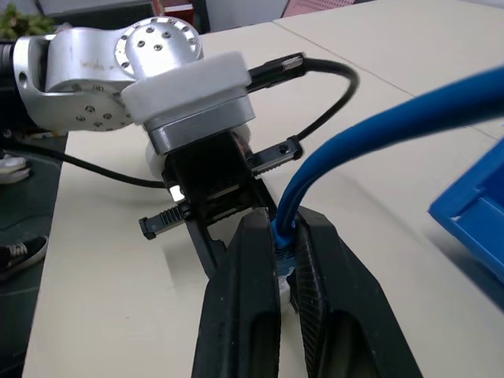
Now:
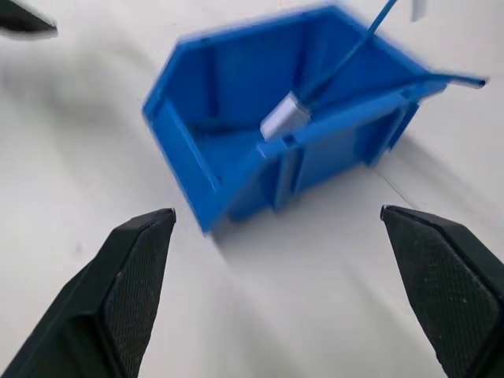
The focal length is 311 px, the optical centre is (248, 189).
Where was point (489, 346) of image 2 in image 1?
on the gripper
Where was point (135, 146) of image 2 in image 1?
[395, 239]
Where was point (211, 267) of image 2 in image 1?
out of view
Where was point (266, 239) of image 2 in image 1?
out of view
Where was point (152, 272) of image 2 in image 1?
on the gripper
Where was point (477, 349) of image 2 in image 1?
on the gripper
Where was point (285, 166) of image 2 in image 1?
out of view
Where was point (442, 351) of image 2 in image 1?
on the gripper
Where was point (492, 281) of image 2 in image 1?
on the gripper
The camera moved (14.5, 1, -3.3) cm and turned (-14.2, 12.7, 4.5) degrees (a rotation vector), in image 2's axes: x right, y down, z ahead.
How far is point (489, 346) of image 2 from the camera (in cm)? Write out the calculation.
Match in image 1: it moves with the camera, so can't triangulate
Depth by eye ≈ 5.8 cm
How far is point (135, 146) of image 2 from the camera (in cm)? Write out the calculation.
Match in image 1: (395, 239)
Lens distortion: small
Corrected for the turn = (395, 239) rotated by (14.2, -12.7, -4.5) degrees = (317, 152)
Disparity in x = 317 - 135 = 182 px
Pixels from centre = 317 - 248 = 69 px
Depth = (focal length * move right - pixels from centre * move ahead) / disparity = (311 * 14.5 - 69 * (-3.3)) / 182 = (4509.5 - (-227.7)) / 182 = 4737.2 / 182 = 26.0 cm
